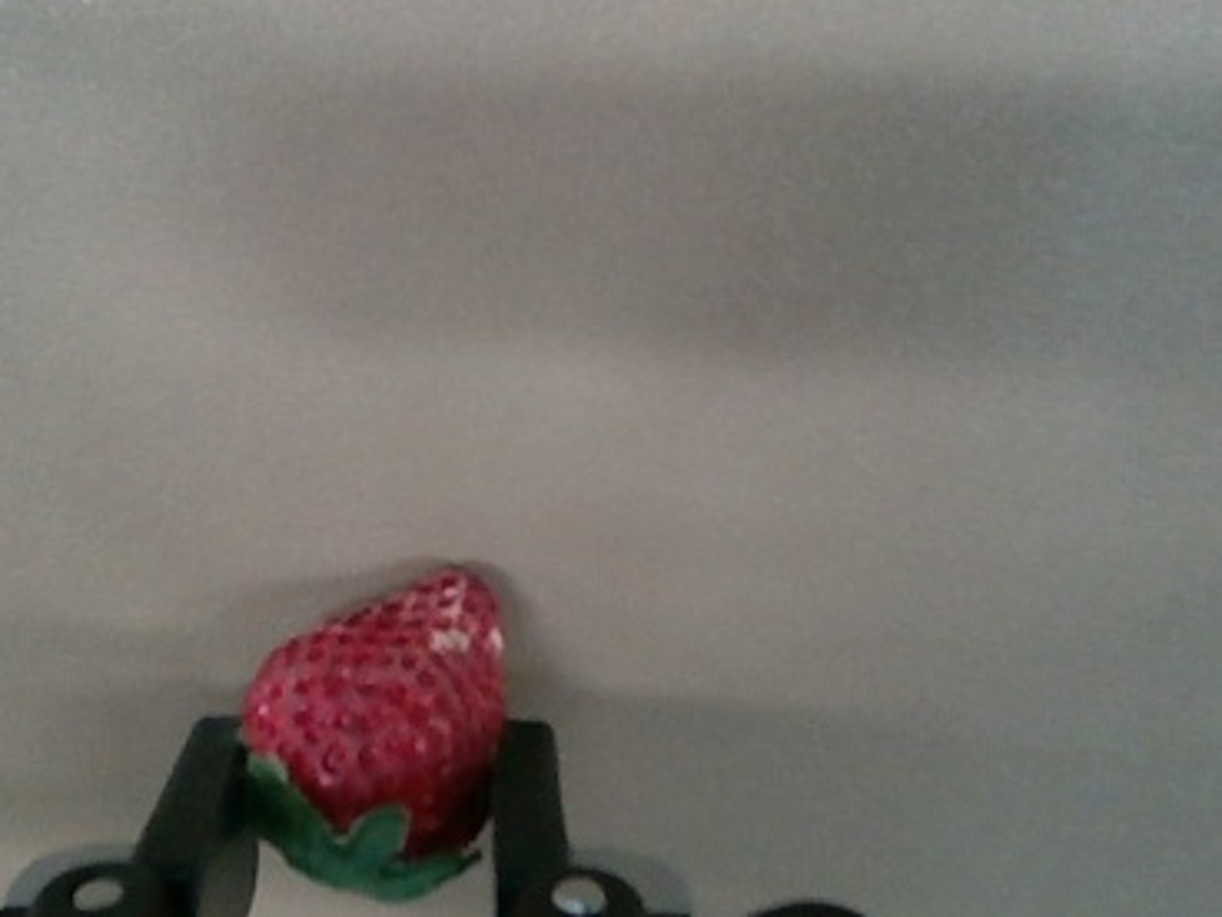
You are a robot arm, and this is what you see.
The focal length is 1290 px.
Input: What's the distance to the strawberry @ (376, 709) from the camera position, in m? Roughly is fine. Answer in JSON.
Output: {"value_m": 0.14}
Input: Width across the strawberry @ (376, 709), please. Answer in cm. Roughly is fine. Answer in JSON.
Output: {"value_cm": 3}
